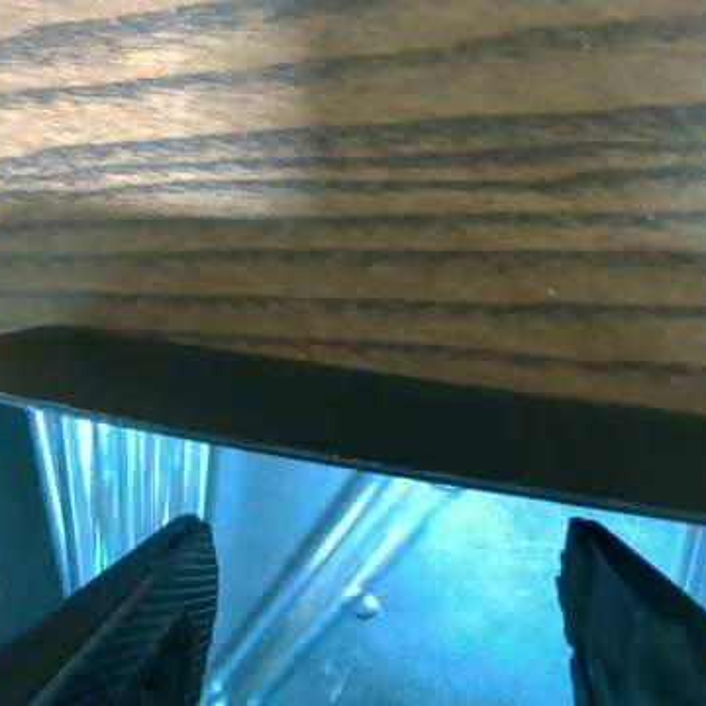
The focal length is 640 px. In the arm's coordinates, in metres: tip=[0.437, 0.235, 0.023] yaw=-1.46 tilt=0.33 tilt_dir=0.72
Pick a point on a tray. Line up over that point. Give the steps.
Tray: pixel (350, 424)
Spot straight below the gripper: (437, 446)
Offset right in the picture ≈ -0.006 m
Offset up in the picture ≈ 0.020 m
Picture right, in the arm's axes = (cos(yaw), sin(yaw)) = (cos(-1.46), sin(-1.46)) = (0.111, -0.994)
Picture up, in the arm's axes = (-sin(yaw), cos(yaw)) = (0.994, 0.111)
Move = offset right × picture right + offset up × picture up = -0.006 × (0.111, -0.994) + 0.020 × (0.994, 0.111) = (0.019, 0.008) m
Goal = tip + move = (0.437, 0.235) + (0.019, 0.008) = (0.456, 0.243) m
Distance to move = √(0.019² + 0.008²) = 0.021 m
Already lined up (within 0.02 m)? 0.021 ≥ 0.02, so no
